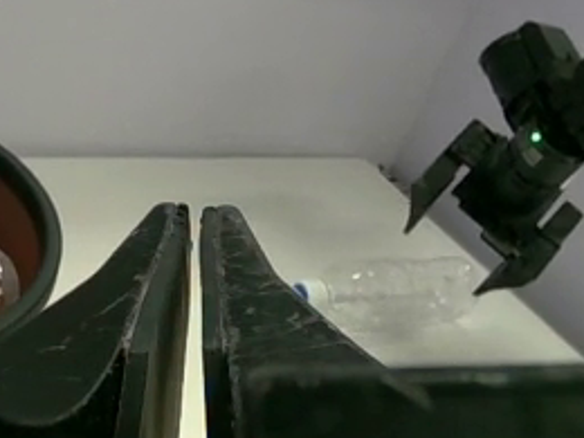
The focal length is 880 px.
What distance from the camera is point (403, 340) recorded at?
0.874 meters

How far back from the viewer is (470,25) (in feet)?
3.713

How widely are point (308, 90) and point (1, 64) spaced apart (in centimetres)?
39.1

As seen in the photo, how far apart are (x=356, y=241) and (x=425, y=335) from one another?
15.0 cm

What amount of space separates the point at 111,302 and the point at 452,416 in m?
0.069

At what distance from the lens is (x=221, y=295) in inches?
3.99

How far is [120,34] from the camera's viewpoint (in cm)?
86.5

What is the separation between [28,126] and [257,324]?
82.9cm

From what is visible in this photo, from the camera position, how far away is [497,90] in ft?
2.436

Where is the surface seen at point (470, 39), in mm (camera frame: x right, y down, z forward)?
(229, -232, 1132)

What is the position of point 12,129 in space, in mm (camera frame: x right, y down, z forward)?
(-282, -90, 862)

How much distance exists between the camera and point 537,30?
717 millimetres

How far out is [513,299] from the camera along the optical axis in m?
1.028

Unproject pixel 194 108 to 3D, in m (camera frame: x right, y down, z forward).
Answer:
(-0.111, -0.124, 0.980)

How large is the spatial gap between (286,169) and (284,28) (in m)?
0.188

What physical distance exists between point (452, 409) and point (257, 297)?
0.220 ft

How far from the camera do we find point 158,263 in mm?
118

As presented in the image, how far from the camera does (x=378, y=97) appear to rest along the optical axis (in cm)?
114.2
